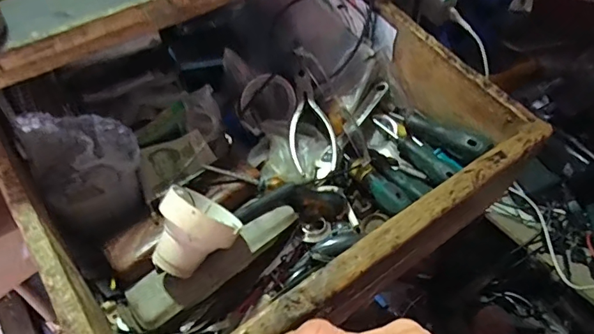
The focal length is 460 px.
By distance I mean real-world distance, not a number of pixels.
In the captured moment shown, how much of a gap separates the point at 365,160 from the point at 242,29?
0.672ft

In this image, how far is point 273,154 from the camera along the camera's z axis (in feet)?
1.469

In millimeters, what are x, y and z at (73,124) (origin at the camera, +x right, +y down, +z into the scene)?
(-182, -35, 374)

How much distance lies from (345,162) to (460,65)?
145 millimetres

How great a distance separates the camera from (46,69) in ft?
1.253

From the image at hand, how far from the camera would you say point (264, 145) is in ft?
1.503

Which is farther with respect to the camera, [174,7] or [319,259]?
[319,259]

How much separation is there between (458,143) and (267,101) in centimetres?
20.1

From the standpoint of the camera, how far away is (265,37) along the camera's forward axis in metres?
0.501

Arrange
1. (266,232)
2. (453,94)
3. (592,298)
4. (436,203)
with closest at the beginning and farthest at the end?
(436,203) < (266,232) < (453,94) < (592,298)

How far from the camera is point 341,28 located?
483 mm

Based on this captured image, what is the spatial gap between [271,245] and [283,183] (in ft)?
0.190

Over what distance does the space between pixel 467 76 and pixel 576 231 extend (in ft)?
1.227

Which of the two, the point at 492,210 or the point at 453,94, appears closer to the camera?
the point at 453,94

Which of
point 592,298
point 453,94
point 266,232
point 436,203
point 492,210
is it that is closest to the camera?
point 436,203

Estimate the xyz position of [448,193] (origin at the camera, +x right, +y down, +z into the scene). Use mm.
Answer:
(114, 20, 347)

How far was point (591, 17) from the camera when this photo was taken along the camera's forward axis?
73.4 centimetres

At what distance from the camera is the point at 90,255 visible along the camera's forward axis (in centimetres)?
41.2

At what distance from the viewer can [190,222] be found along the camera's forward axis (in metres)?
0.323

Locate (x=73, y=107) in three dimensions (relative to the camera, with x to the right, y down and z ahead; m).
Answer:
(-0.207, -0.055, 0.426)

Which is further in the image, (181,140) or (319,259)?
(181,140)

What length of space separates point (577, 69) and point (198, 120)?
0.620m

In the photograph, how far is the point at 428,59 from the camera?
456 mm
